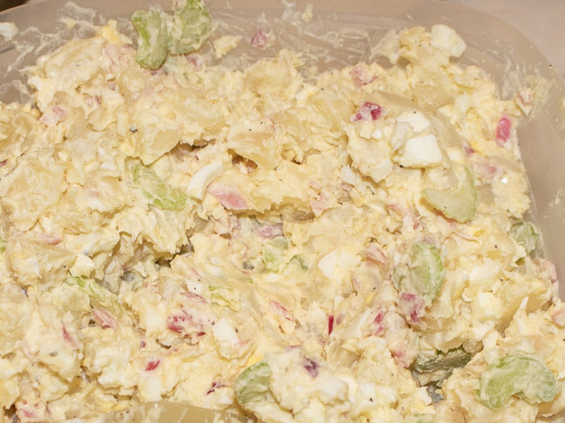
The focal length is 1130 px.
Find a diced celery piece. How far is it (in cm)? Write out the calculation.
Position in the image: (516, 381)
Edges: (478, 385), (554, 377)
Size in pixels = √((554 - 478)² + (385 - 377)²) = 76 px
Actual size ≈ 2.5 cm
Distance from the camera = focal length × actual size / size in pixels = 1130 × 2.5 / 76 = 37.2 cm
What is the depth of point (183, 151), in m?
0.418
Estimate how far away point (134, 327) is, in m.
0.397
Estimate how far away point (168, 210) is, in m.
0.405
